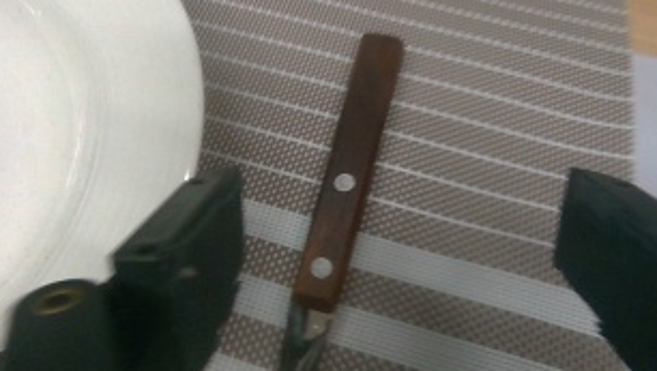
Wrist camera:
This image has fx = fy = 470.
Q1. The spot at x=428, y=309 is it farther from camera than the nearby white plate at pixel x=16, y=121?
A1. nope

Q2. Taking 20 cm as the threshold, is the spot at x=355, y=93 beyond it from the camera?
A2. nope

Q3. Give the 3D distance separating the nearby white plate at pixel x=16, y=121 and the wooden-handled fork at pixel x=344, y=198. Tell me briefly.
A3. Just about 10.9 cm.

Q4. Please report the distance between the lens and the wooden-handled fork at pixel x=344, y=198. Tell me briefly.
A4. Somewhere near 14.0 cm.

Q5. What's farther from the viewpoint: the spot at x=314, y=116 or the spot at x=168, y=20? Tell me briefly.
A5. Probably the spot at x=314, y=116.

Q6. How far away does the spot at x=546, y=200 sit from the point where this was shot? Tell me briefly.
A6. Roughly 14.7 cm from the viewpoint.

Q7. What is the distance between the camera and the spot at x=134, y=224? Tell me briefly.
A7. Looks like 11.3 cm.

